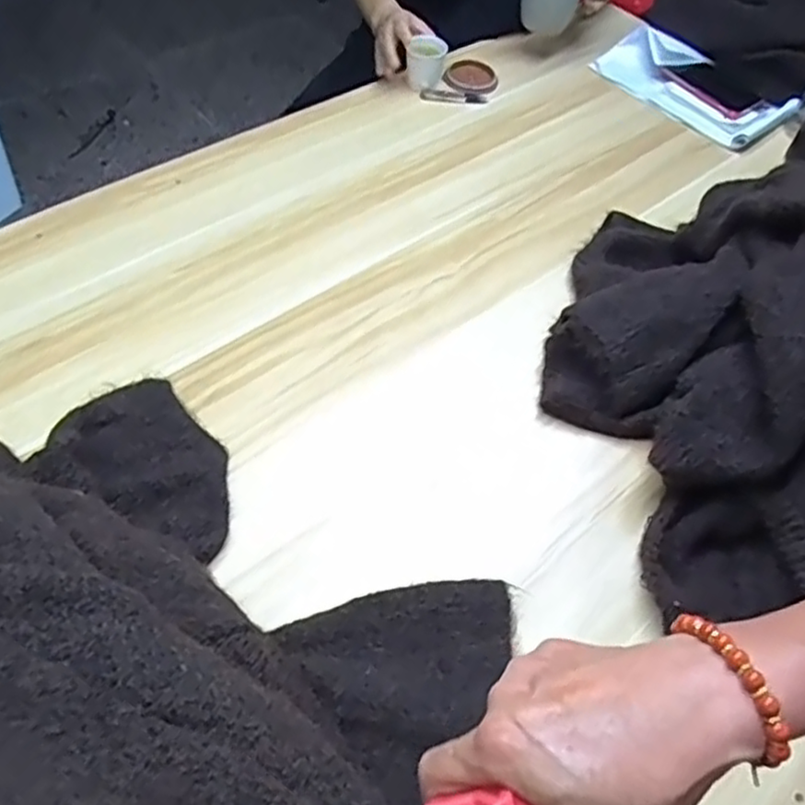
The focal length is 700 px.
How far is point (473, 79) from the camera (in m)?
1.069
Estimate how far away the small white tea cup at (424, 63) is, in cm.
105.3
